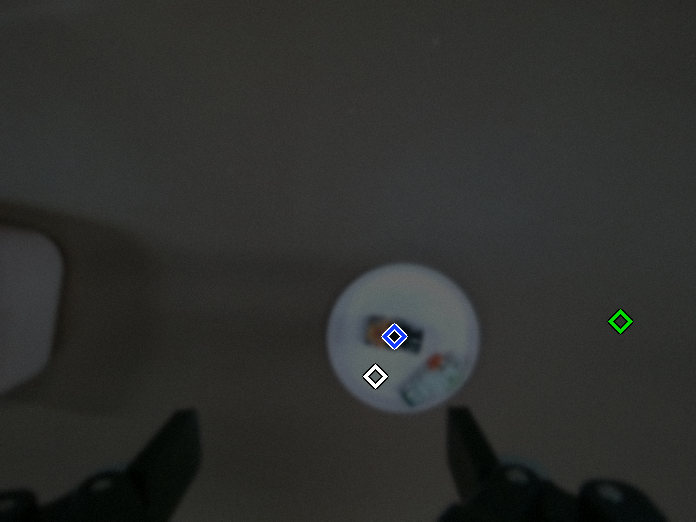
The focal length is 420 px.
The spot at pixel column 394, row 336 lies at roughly 50.3 cm from the camera.
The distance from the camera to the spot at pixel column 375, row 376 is 53.6 cm.
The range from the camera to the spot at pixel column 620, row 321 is 51.3 cm.
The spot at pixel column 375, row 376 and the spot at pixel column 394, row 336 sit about 6.9 cm from each other.
